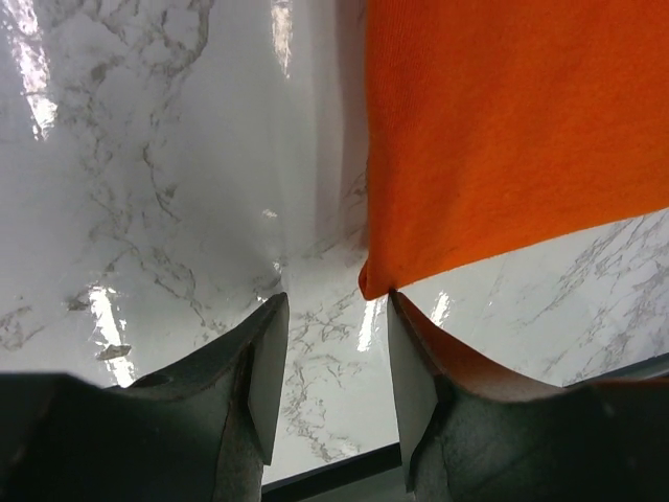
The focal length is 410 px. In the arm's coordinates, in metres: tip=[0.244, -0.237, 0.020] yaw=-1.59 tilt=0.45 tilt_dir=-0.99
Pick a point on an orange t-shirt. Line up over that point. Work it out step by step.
Orange t-shirt: pixel (502, 137)
Where the gripper would land: (324, 284)
Gap right in the image ≈ 0.055 m
Gap up in the image ≈ 0.056 m
Image right, in the arm's axes = (cos(yaw), sin(yaw)) = (cos(-1.59), sin(-1.59)) = (-0.019, -1.000)
Image up, in the arm's axes = (-sin(yaw), cos(yaw)) = (1.000, -0.019)
Move = gap right · image right + gap up · image up = 0.055 · (-0.019, -1.000) + 0.056 · (1.000, -0.019) = (0.055, -0.056) m
New position = tip + move = (0.244, -0.237) + (0.055, -0.056) = (0.299, -0.293) m
Length of the move = √(0.055² + (-0.056)²) = 0.078 m
Lined up before the move (within 0.02 m)? 0.078 ≥ 0.02, so no
